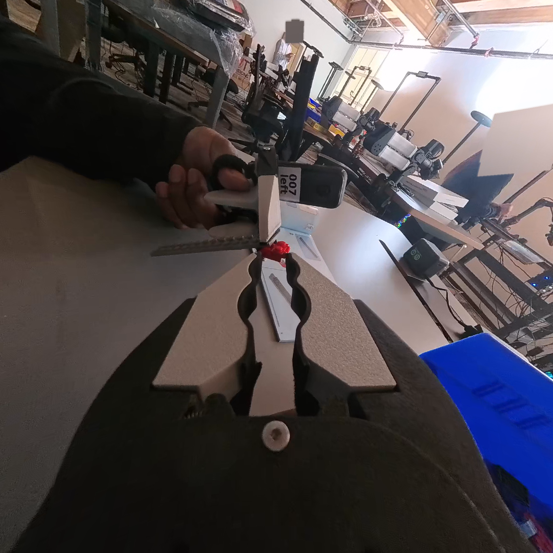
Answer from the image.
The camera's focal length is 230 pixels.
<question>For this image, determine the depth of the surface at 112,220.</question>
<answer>The depth is 22.3cm.</answer>
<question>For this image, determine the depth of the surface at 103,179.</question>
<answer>The depth is 25.6cm.</answer>
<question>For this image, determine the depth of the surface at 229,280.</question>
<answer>The depth is 10.6cm.</answer>
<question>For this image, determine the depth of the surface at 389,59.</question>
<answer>The depth is 491.9cm.</answer>
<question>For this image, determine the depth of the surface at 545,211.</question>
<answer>The depth is 246.4cm.</answer>
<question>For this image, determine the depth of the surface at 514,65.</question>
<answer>The depth is 329.9cm.</answer>
